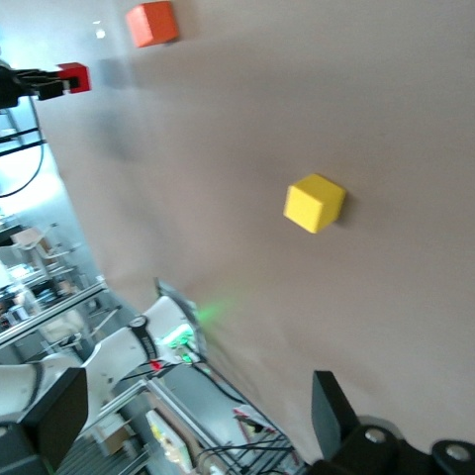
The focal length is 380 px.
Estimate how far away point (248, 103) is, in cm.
53.4
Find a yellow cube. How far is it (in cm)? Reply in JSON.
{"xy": [313, 198], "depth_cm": 45.9}
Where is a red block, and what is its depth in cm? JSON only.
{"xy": [71, 69], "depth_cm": 74.1}
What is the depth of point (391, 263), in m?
0.47
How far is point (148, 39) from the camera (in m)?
0.57
